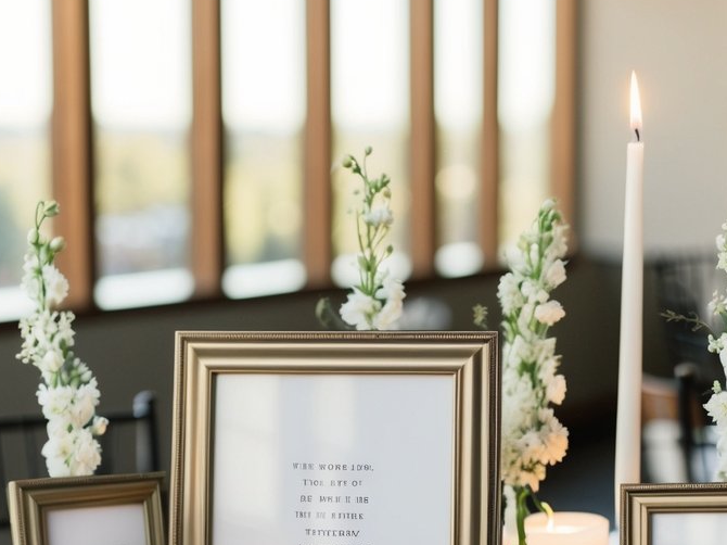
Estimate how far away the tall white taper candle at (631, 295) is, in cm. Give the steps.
Edge pixels: (634, 73), (626, 483)
Actual size ~ 36.4 cm
Size in the image = sqrt((634 - 626)**2 + (483 - 73)**2) = 410 px
Focal length ~ 1480 px
Depth = focal length * actual size / size in the image = 1480 * 36.4 / 410 = 131.4 cm
